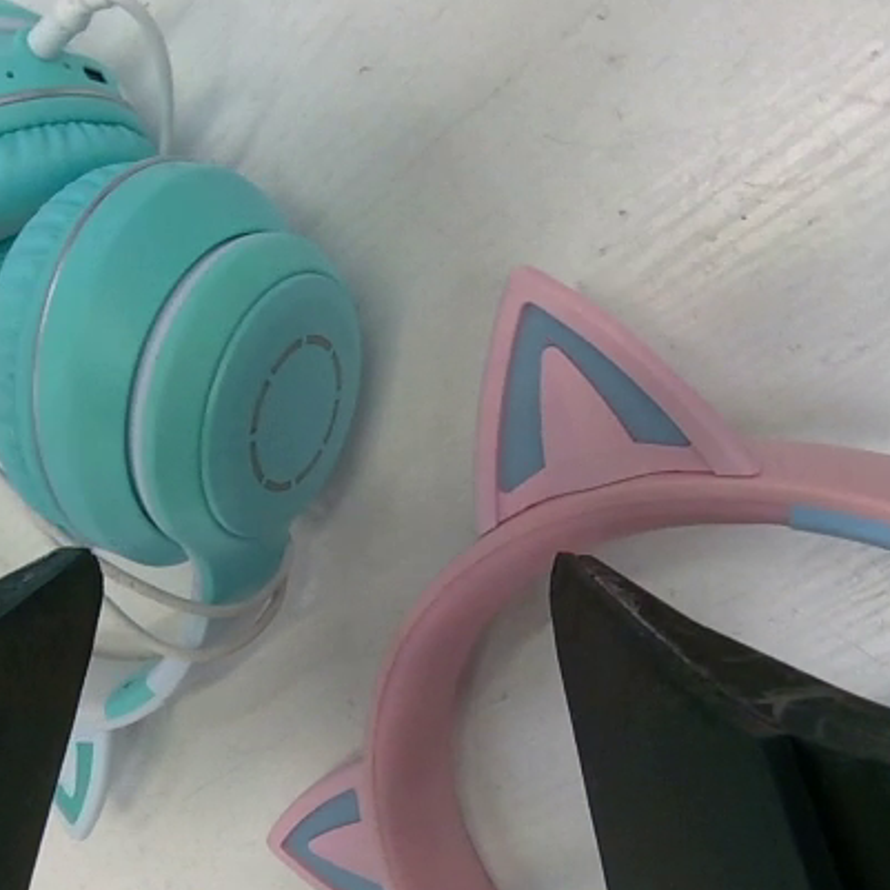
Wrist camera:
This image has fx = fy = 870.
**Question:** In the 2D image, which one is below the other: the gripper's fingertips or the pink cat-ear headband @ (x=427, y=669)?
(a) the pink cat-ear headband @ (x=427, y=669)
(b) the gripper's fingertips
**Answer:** a

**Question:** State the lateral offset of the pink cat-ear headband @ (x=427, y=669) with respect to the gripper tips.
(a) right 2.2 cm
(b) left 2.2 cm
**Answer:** a

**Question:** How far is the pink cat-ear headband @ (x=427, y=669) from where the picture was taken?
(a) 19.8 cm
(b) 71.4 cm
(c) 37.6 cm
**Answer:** a

